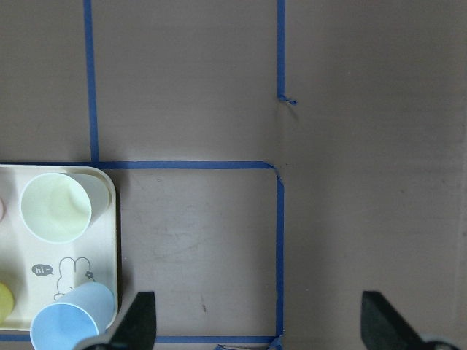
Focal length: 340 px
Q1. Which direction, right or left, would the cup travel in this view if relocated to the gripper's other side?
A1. right

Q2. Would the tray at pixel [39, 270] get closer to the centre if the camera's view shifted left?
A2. yes

